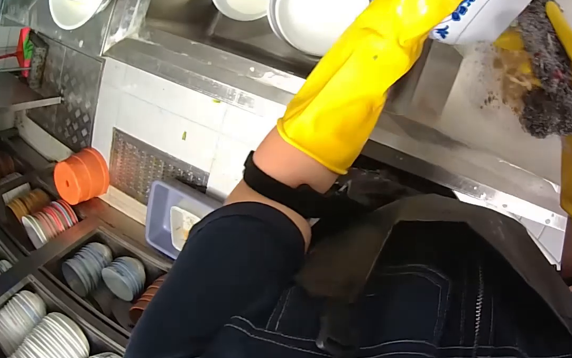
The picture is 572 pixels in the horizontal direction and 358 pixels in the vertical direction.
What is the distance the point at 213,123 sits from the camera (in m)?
1.441

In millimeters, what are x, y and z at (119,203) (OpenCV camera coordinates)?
(-993, 165, 1745)

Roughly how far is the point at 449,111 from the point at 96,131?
1.817m

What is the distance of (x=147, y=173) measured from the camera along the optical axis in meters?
1.633

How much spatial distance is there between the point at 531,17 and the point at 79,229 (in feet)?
6.369

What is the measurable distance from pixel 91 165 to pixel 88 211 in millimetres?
303

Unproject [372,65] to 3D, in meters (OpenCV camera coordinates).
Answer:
(0.071, -0.095, 0.255)

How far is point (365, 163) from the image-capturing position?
0.512m

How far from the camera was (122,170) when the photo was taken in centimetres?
168.8

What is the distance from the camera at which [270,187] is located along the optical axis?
0.311 meters

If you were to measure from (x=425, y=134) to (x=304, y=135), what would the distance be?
0.283m

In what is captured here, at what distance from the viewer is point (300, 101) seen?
294 millimetres

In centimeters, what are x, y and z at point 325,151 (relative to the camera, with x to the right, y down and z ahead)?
(3.4, -2.4, 27.8)

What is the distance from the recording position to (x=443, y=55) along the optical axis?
1.380 ft

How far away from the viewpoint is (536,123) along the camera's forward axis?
0.263 metres

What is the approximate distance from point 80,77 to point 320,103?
1.891 metres

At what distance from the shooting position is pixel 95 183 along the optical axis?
1.615 metres

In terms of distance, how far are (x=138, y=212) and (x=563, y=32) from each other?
75.98 inches
